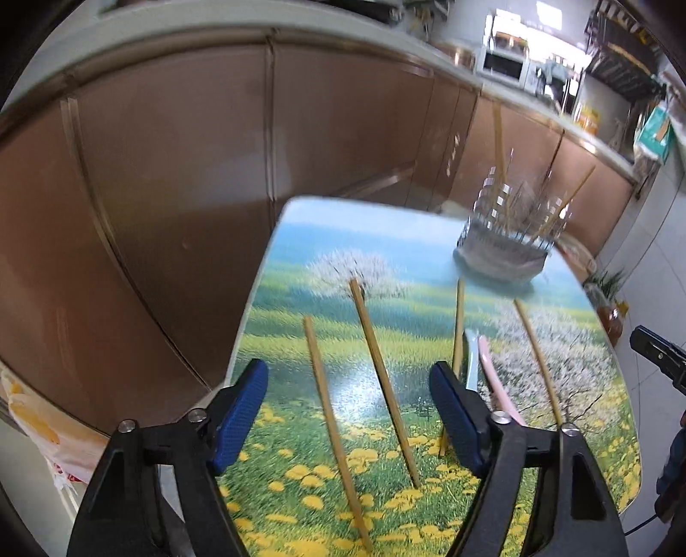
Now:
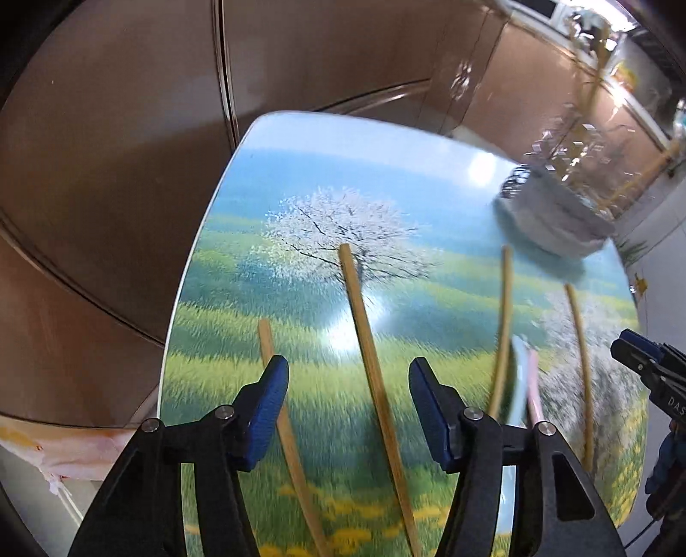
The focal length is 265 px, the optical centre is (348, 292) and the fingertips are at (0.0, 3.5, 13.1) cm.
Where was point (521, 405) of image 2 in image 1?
[476, 371]
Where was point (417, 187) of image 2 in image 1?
[398, 247]
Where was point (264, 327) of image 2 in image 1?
[308, 320]
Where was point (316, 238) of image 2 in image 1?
[335, 276]
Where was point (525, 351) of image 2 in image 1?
[476, 339]
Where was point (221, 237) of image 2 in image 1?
[277, 273]
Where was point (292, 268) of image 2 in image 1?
[322, 291]
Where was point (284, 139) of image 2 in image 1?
[310, 217]
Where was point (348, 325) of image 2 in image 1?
[357, 321]
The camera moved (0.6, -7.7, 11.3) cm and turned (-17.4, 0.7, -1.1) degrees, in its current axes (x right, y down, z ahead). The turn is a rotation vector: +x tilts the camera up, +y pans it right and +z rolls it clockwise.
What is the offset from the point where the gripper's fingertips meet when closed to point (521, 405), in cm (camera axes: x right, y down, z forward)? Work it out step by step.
In image 1: (476, 371)
Lens distortion: too large to triangulate
Depth ≈ 14.7 cm
Right of the camera ≈ 12.3 cm
Down from the camera ≈ 8.1 cm
From the fingertips = (right, down, depth) - fingertips = (12.3, 8.1, 14.7) - (0.0, 3.5, 13.1) = (12.3, 4.6, 1.6) cm
Between the fingers? no
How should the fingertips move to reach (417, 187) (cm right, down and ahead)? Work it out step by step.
In image 1: (398, 247)
Lens distortion: too large to triangulate
Depth ≈ 23.2 cm
Right of the camera ≈ 6.6 cm
Down from the camera ≈ -9.9 cm
From the fingertips = (right, down, depth) - fingertips = (6.6, -9.9, 23.2) - (0.0, 3.5, 13.1) = (6.6, -13.4, 10.1) cm
Between the fingers? no
